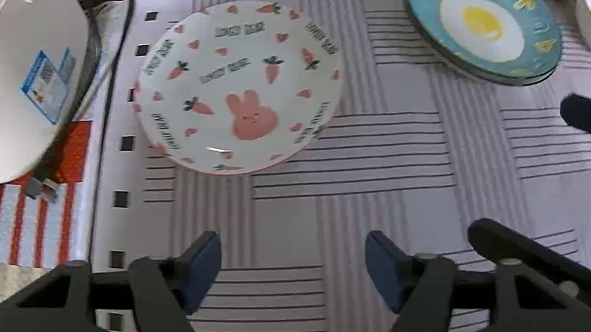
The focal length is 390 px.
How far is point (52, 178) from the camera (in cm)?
34.3
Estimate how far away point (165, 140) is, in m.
0.33
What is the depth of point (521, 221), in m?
0.30
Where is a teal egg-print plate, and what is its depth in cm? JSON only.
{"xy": [479, 12], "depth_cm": 39.0}
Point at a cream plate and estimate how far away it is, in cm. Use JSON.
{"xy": [239, 84], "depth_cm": 37.4}
